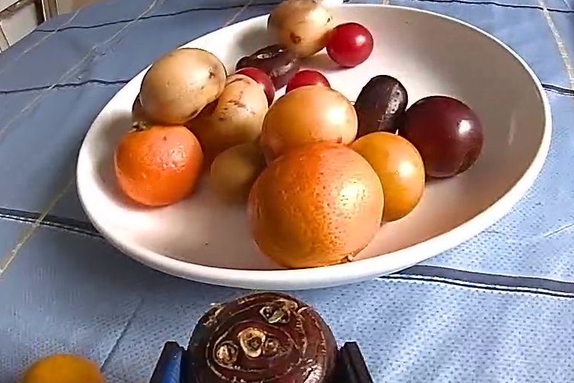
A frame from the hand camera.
A laser rangefinder at the camera fires one pulse that strikes both the red tomato at x=349, y=43 and the round yellow-orange fruit at x=316, y=202. Does the reflection off the red tomato at x=349, y=43 come back earlier?
no

Rejecting the object shown lower in the frame, which of the red tomato at x=349, y=43 or the round yellow-orange fruit at x=316, y=202 would be chosen?
the red tomato

If the screen darkens row by row starting at the bottom, which of the round yellow-orange fruit at x=316, y=202 or the red tomato at x=349, y=43 goes dark first?
the round yellow-orange fruit

If someone wrongly assumed the round yellow-orange fruit at x=316, y=202 and the red tomato at x=349, y=43 were equally far from the camera, would they overestimate or underestimate how big the red tomato at x=349, y=43 is compared with the round yellow-orange fruit at x=316, y=202?
underestimate

